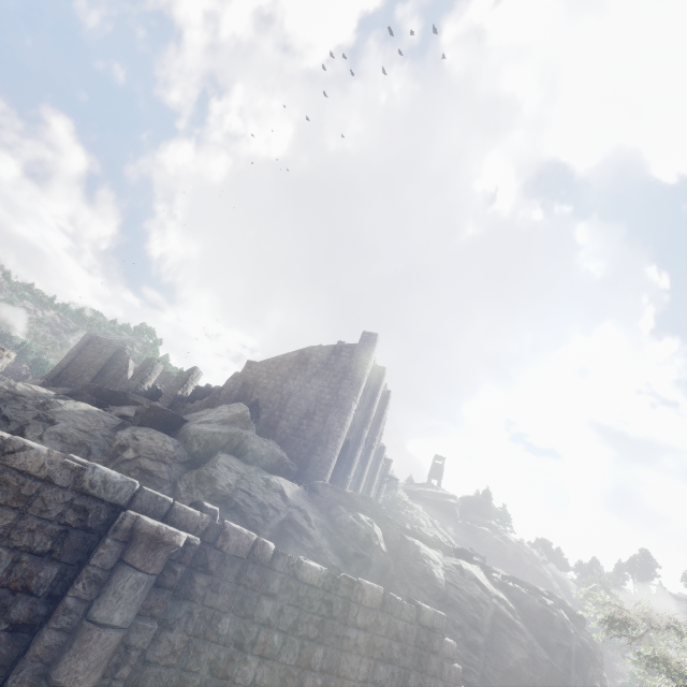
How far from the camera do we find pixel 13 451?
187 inches

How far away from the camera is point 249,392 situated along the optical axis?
27.7 meters

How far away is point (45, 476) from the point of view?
4.86 metres

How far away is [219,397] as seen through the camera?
90.5ft

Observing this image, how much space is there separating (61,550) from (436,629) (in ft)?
27.7

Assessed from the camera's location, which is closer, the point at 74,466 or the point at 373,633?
the point at 74,466

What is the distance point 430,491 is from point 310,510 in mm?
68583

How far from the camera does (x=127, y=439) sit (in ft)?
53.0

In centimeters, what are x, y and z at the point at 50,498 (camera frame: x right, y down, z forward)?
(-415, 220, 488)

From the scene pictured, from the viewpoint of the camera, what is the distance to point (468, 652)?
1453 cm

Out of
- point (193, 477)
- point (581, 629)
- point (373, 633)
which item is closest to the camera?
point (373, 633)

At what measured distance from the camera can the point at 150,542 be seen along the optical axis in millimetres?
4938

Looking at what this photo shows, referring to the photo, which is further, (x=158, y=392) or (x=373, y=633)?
(x=158, y=392)

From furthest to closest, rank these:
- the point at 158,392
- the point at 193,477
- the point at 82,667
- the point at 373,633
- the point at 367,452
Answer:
the point at 158,392 → the point at 367,452 → the point at 193,477 → the point at 373,633 → the point at 82,667

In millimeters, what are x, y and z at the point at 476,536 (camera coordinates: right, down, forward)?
(25761, 37443, 66750)

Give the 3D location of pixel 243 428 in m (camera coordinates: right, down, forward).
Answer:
(-5.78, 4.91, 19.77)

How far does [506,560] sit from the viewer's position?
2325 inches

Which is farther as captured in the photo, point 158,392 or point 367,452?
point 158,392

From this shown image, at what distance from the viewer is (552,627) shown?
17.0 m

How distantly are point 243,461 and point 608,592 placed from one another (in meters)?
60.6

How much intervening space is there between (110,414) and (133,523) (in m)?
20.2

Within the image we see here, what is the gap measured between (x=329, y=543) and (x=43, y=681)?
511 inches

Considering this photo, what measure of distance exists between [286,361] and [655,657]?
24.6 meters
